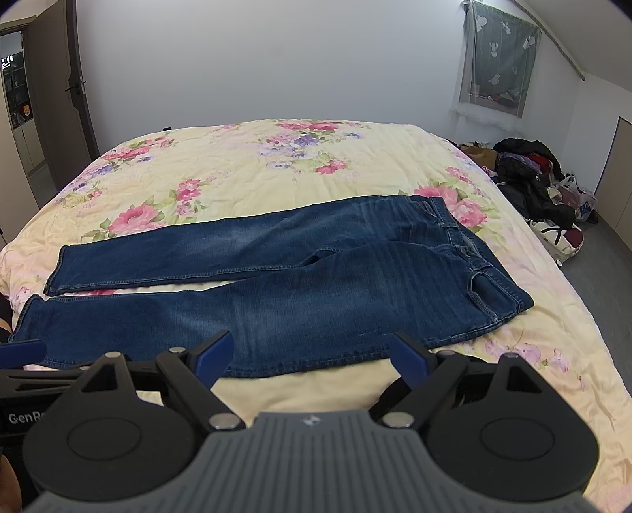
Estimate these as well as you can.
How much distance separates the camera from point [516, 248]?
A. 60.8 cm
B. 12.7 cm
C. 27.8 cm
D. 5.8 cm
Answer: A.
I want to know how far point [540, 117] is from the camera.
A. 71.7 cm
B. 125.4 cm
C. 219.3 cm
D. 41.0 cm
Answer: C.
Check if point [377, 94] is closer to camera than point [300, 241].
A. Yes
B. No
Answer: B.
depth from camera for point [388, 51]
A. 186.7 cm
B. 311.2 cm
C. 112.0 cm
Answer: A.
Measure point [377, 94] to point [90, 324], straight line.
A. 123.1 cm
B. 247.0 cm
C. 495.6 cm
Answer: B.
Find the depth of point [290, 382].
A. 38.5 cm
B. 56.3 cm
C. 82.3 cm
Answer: A.
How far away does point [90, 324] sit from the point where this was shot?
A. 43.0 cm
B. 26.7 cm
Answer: A.
